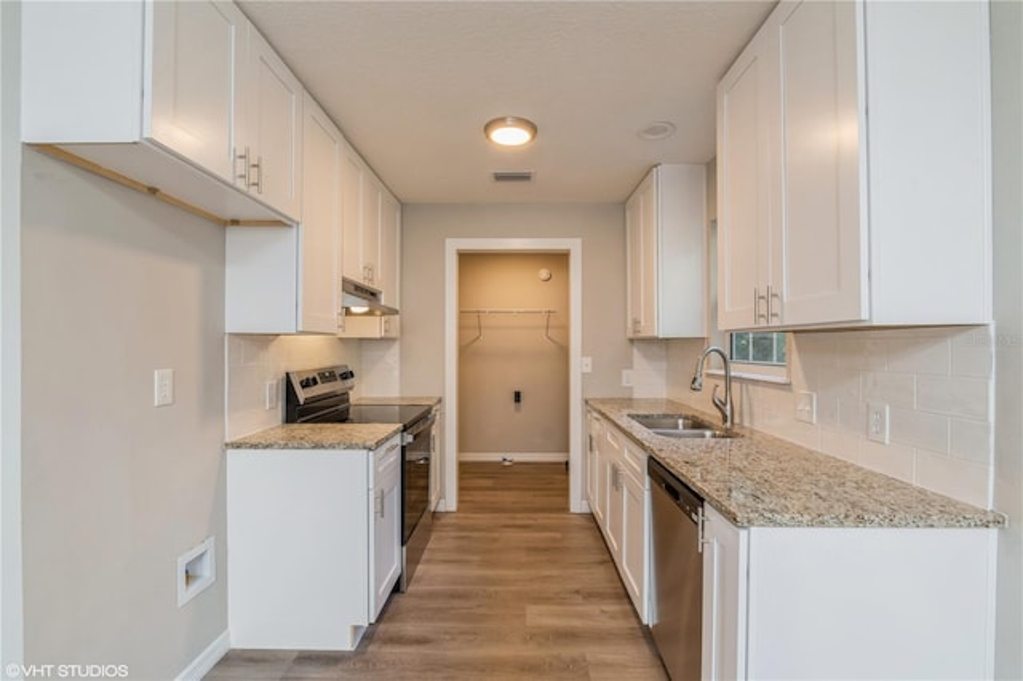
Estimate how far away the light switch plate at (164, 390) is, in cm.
160.4
